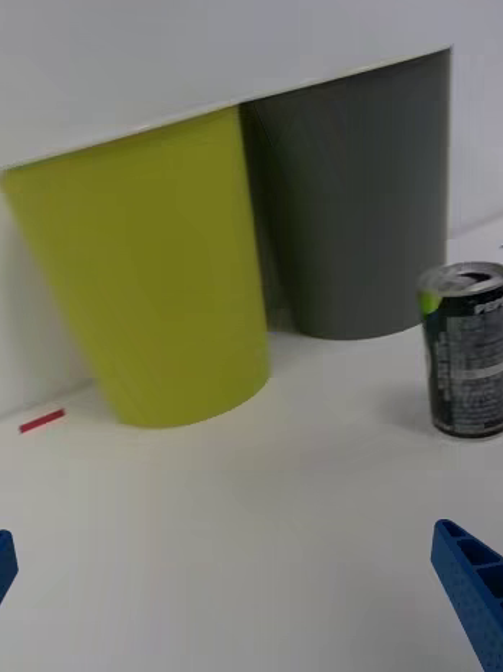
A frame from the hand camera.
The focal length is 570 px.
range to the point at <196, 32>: 56.9 centimeters
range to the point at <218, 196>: 41.8 centimeters
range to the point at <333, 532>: 31.5 centimeters
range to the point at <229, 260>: 44.2 centimeters
